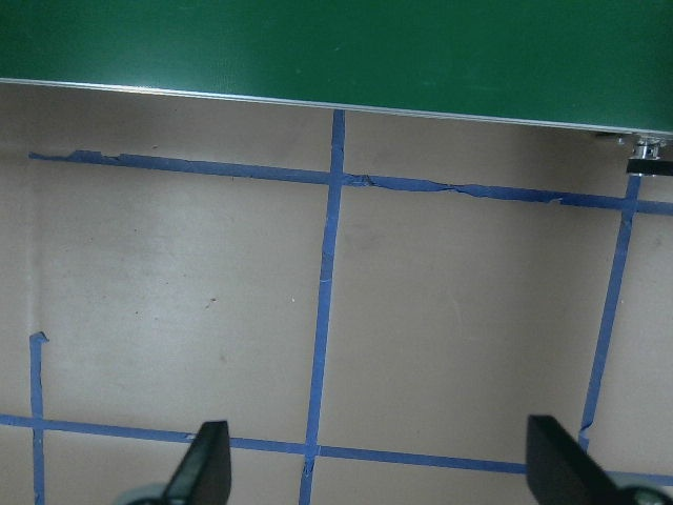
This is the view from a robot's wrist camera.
How much farther into the scene does the spot at (527, 170) lie than the spot at (507, 56)? -> By about 79 mm.
What's the as-the-crow-flies distance from the spot at (570, 329) to the spot at (578, 410)? -> Around 76 mm.
Tell me the distance from the camera to the spot at (428, 107). -> Close to 317 mm.
Is it more than 1000 mm from the camera to the spot at (570, 329)? -> No.
Tell me how far into the scene the spot at (69, 101) sits, measured from the camera. -> Close to 391 mm.
I need the actual distance from the spot at (527, 170) to the spot at (428, 107), not the on-screen one. -> Estimated: 125 mm.
